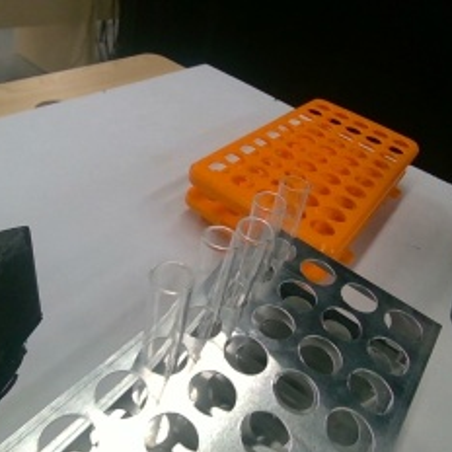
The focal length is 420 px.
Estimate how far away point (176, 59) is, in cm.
143.8
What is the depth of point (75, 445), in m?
0.134
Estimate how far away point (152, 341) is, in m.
0.170
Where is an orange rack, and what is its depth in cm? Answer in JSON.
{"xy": [322, 145], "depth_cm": 39.1}
